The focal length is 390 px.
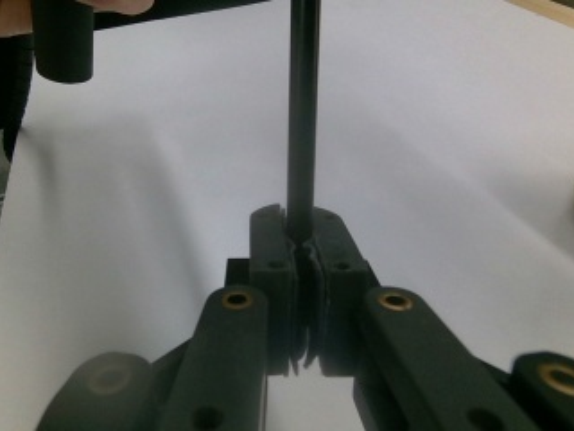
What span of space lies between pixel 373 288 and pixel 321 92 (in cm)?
26.7

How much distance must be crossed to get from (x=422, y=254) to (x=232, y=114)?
0.178 meters

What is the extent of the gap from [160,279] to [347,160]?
13.8 cm

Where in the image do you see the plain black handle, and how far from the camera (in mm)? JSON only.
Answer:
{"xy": [304, 108], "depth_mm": 91}

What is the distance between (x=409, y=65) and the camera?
345 millimetres

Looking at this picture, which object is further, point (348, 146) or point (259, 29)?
point (259, 29)

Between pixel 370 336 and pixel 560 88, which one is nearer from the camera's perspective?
pixel 370 336

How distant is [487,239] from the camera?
0.208 meters

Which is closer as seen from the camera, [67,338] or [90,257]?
[67,338]

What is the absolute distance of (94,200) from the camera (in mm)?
237

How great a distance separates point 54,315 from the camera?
180 millimetres

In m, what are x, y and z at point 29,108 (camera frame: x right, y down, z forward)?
(-0.224, -0.093, 0.321)

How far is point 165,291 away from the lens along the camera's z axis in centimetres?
18.9

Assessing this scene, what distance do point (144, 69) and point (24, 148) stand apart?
138 millimetres

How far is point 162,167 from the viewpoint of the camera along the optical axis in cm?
25.8

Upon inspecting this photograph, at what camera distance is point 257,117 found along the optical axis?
0.970 feet

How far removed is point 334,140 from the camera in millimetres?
272

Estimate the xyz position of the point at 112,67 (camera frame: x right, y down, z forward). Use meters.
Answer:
(-0.172, -0.146, 0.370)
